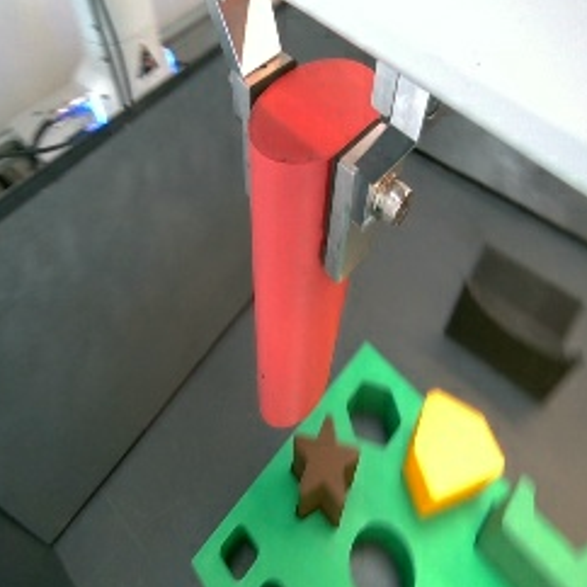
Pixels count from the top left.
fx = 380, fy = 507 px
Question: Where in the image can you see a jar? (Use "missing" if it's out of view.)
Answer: missing

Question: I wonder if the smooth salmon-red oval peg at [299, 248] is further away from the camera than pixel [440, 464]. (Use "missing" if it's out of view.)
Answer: no

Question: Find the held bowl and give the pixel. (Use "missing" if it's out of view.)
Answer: missing

